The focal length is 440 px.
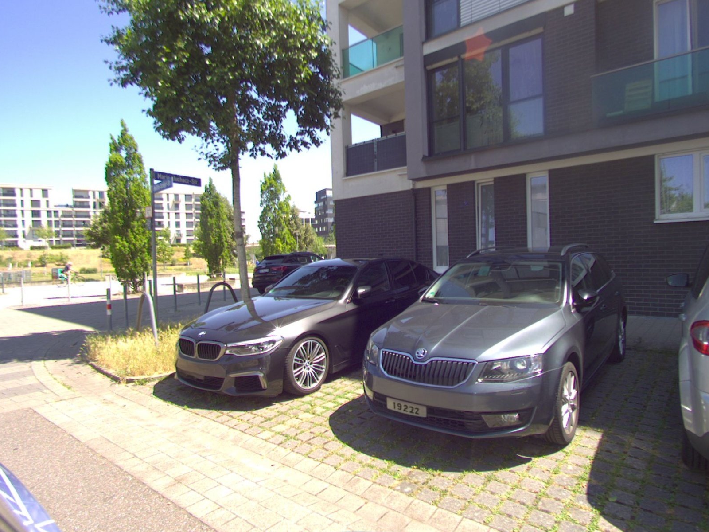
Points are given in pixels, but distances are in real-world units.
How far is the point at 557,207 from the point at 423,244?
3457 millimetres

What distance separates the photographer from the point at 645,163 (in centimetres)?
844

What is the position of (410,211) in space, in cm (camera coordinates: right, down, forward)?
(153, -143, 1190)

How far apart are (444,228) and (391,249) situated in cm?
168

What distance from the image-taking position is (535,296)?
594cm

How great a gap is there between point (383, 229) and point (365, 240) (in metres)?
0.67

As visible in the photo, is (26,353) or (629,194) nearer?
(26,353)

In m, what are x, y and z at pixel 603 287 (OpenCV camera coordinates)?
(2.71, 0.23, 4.76)

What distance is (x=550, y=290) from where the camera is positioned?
5.09 metres

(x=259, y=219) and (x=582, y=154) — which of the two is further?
(x=259, y=219)

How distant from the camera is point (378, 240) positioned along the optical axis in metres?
12.6

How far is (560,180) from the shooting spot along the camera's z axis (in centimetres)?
947

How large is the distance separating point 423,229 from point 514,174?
2.68 metres

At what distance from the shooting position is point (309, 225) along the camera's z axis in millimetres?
53155

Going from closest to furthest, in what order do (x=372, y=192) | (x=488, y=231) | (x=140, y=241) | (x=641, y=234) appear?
(x=641, y=234) < (x=488, y=231) < (x=372, y=192) < (x=140, y=241)

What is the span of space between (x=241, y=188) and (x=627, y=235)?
24.8 ft

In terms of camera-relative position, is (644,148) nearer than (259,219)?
Yes

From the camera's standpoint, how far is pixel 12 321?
12431mm

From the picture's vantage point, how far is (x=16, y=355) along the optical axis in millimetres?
7680

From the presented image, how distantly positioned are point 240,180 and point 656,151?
783 centimetres

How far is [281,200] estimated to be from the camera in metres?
28.2

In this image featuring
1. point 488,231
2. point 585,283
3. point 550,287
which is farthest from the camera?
point 488,231

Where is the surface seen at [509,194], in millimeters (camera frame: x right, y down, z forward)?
(3593, -1594, 10163)
